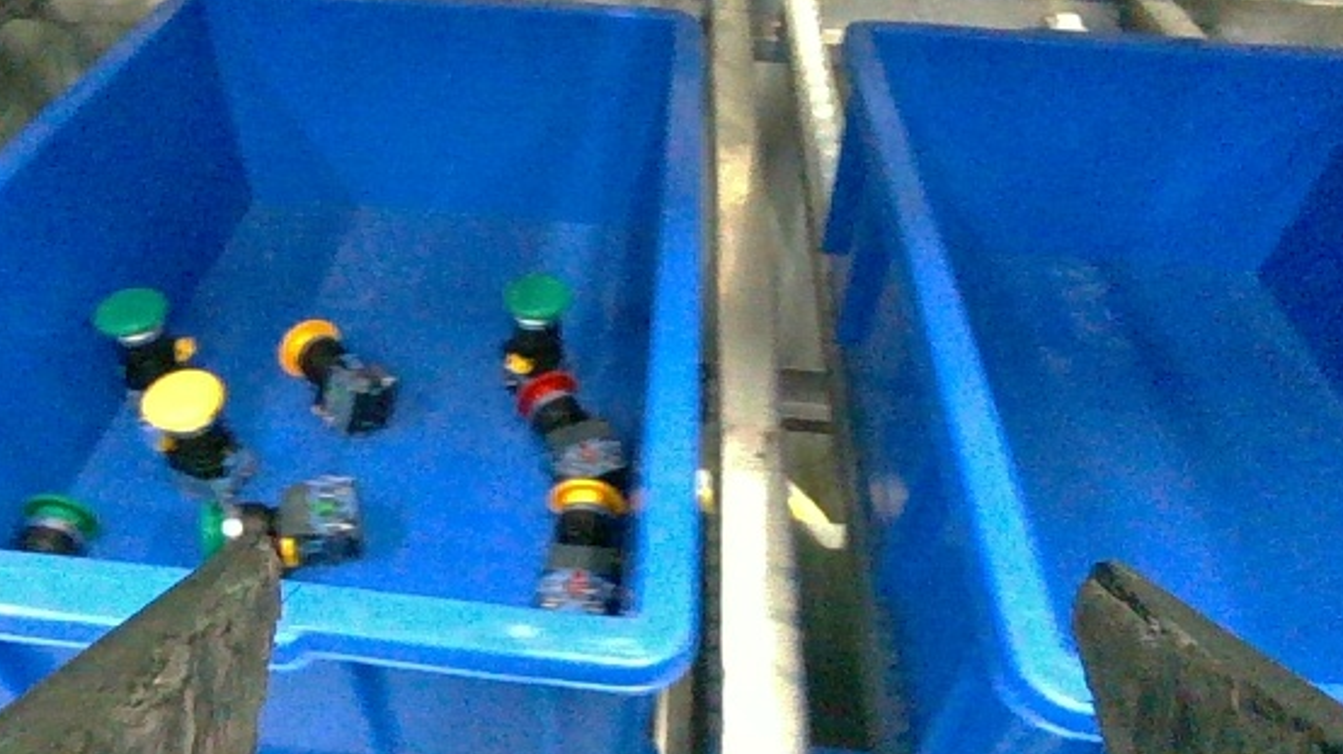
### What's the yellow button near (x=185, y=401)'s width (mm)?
approximately 41 millimetres

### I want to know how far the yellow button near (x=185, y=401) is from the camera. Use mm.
approximately 485 millimetres

